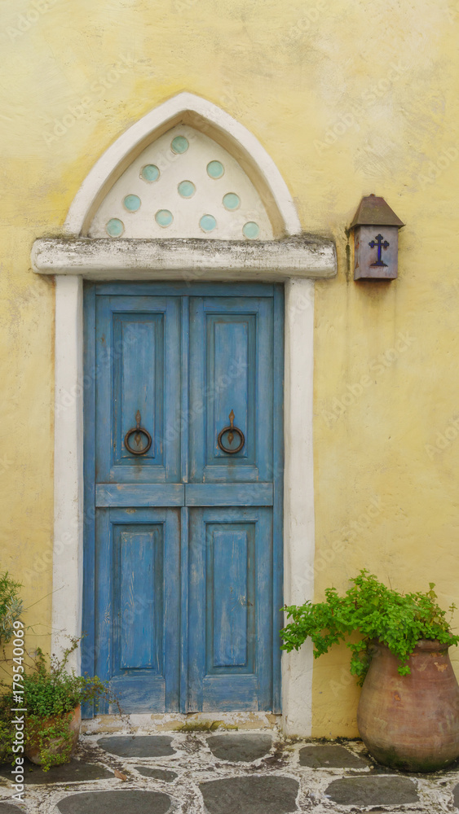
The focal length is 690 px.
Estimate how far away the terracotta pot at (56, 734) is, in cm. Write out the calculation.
Edges: (79, 705), (31, 761)
Real size ≈ 33.9 cm
Apparent size = sqrt((79 - 31)^2 + (761 - 705)^2) = 74 px
Depth = focal length * real size / apparent size = 690 * 33.9 / 74 = 316.1 cm
